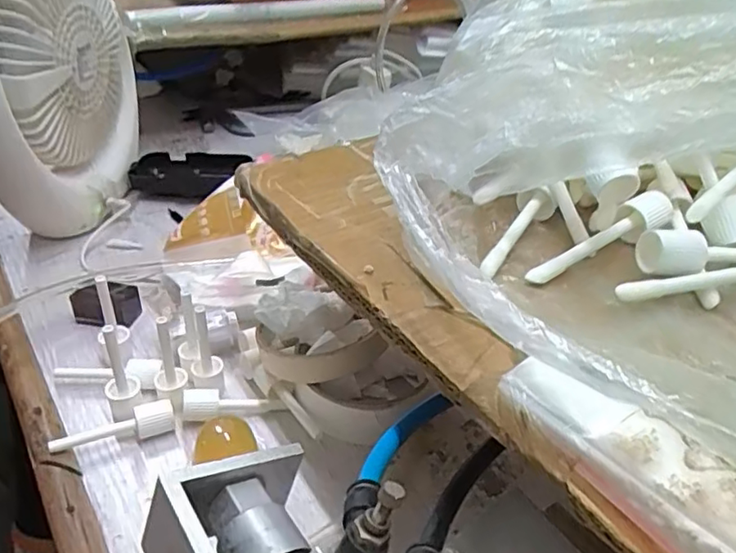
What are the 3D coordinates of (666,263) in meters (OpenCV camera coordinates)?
(0.119, -0.005, 0.243)

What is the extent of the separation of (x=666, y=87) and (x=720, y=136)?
2.7cm

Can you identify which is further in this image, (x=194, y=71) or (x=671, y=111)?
(x=194, y=71)

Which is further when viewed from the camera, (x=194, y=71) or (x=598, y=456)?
(x=194, y=71)

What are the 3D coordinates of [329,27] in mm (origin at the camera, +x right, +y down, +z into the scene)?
(-45, -293, 725)

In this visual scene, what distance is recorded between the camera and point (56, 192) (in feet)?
1.621

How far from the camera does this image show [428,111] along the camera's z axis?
241 mm

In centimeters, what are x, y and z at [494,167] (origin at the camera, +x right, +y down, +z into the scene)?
(5.5, -4.7, 26.5)

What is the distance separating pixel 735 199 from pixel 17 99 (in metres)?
0.446

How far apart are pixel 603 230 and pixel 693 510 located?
0.142m

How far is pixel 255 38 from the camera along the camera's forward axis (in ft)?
2.189

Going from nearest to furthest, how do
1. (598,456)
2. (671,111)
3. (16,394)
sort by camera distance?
(598,456) < (671,111) < (16,394)

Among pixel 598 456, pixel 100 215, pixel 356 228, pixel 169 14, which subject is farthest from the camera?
pixel 169 14

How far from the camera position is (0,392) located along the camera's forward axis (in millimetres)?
1061

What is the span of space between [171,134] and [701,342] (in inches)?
24.82

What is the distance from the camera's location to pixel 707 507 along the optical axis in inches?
5.90

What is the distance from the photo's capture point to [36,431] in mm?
341

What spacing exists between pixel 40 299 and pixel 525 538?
1.183 ft

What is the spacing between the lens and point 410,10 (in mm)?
758

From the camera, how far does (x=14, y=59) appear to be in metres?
0.436

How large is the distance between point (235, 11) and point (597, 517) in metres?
0.633

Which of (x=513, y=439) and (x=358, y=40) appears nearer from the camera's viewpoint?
(x=513, y=439)

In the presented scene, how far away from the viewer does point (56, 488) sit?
1.022 feet
